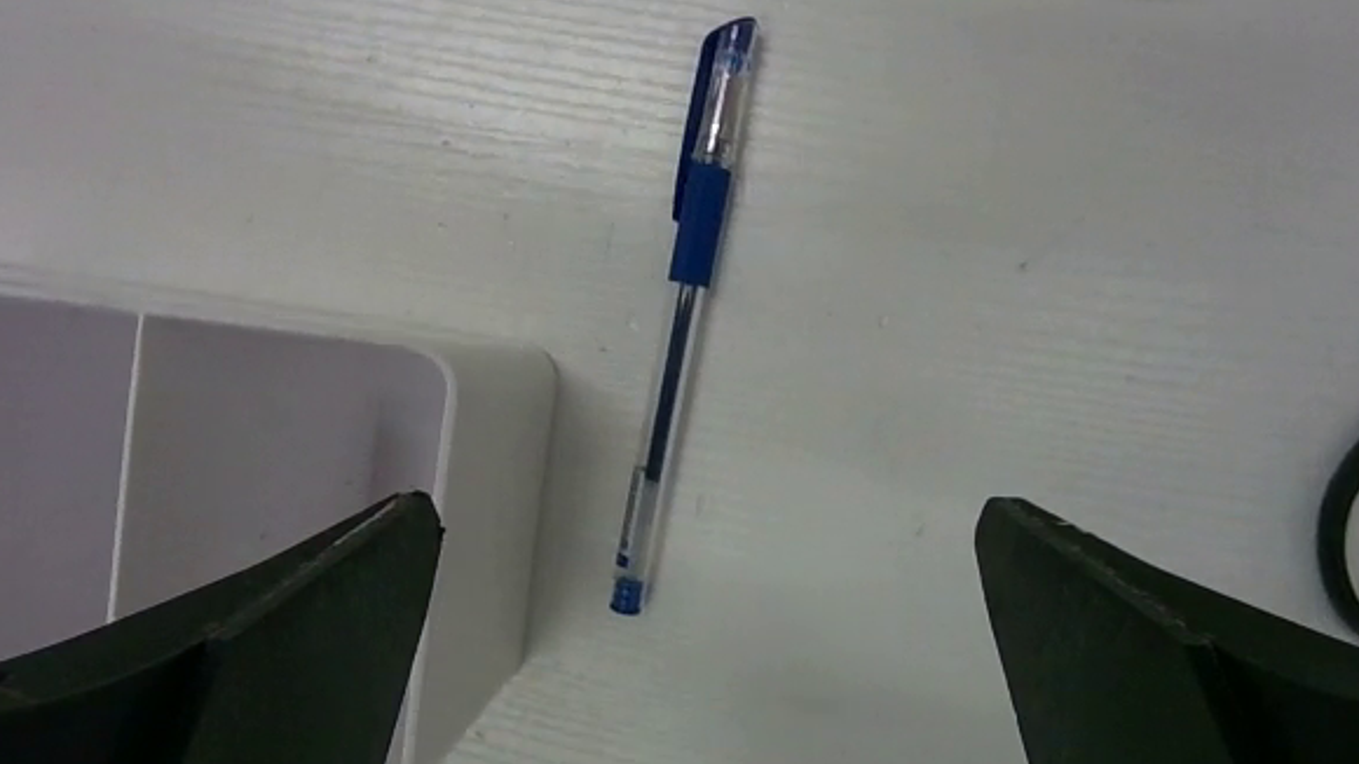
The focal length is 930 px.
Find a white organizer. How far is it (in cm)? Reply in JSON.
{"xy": [151, 451], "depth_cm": 15.5}
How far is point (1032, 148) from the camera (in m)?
0.218
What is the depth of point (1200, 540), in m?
0.217
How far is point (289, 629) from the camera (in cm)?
10.0
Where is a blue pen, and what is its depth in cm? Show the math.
Position in the image: (722, 80)
Endpoints: (624, 612), (734, 22)
Size in the image = √((734 − 624)² + (612 − 22)²) = 600 px
True size ≈ 14.7 cm
Depth = focal length × true size ÷ size in the image = 930 × 14.7 ÷ 600 = 22.8 cm
